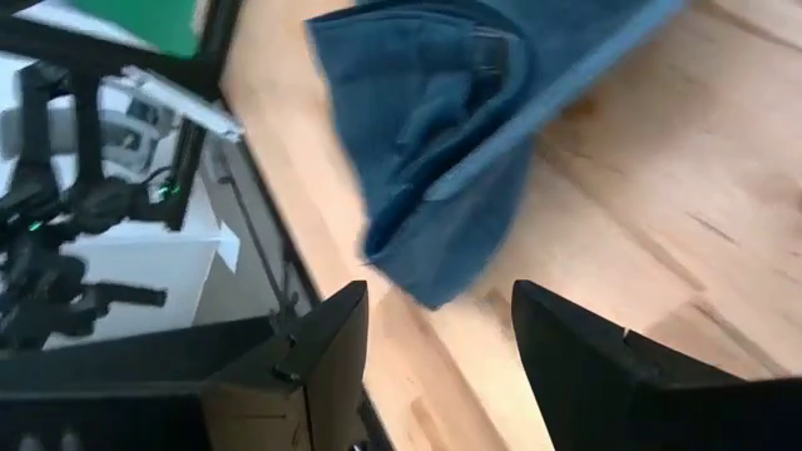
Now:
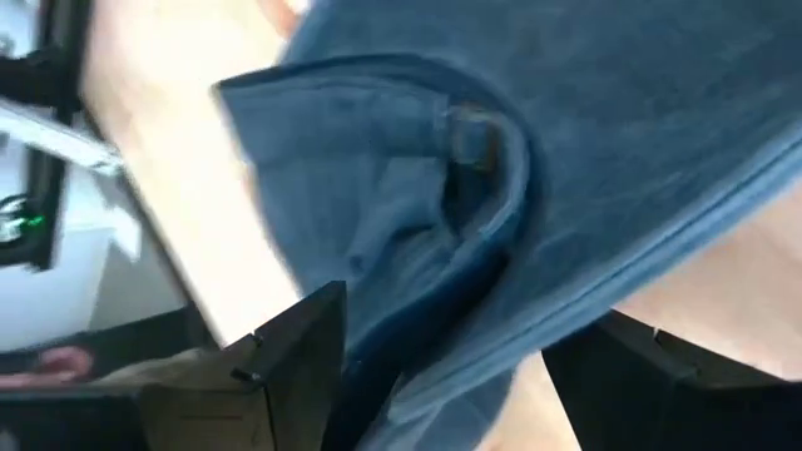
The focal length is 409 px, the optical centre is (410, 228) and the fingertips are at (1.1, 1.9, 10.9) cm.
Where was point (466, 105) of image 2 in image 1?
[486, 28]
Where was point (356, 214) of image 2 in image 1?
[404, 116]
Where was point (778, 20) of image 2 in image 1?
out of view
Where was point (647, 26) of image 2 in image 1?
out of view
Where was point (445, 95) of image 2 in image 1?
[472, 21]
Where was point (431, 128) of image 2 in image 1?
[461, 46]
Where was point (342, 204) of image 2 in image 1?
[394, 109]
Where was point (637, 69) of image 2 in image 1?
out of view
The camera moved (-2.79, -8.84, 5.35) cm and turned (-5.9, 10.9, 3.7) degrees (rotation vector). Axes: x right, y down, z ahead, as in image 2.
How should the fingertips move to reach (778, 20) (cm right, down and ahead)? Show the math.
In image 1: out of view, so can't triangulate
Depth ~ 10.4 cm
Right of the camera = (x - centre x) * depth / focal length = (778 - 410) * 10.4 / 409 = 9.4 cm
Down from the camera = (y - centre y) * depth / focal length = (20 - 228) * 10.4 / 409 = -5.3 cm
From the fingertips = (right, down, depth) - fingertips = (9.4, -5.3, 10.4) - (1.1, 1.9, 10.9) = (8.3, -7.2, -0.5) cm
Between the fingers? no
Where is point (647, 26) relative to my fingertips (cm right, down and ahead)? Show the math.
In image 1: out of view, so can't triangulate
Depth ~ 12.0 cm
Right of the camera = (x - centre x) * depth / focal length = (647 - 410) * 12.0 / 409 = 7.0 cm
Down from the camera = (y - centre y) * depth / focal length = (26 - 228) * 12.0 / 409 = -5.9 cm
From the fingertips = (right, down, depth) - fingertips = (7.0, -5.9, 12.0) - (1.1, 1.9, 10.9) = (5.9, -7.8, 1.1) cm
Between the fingers? no
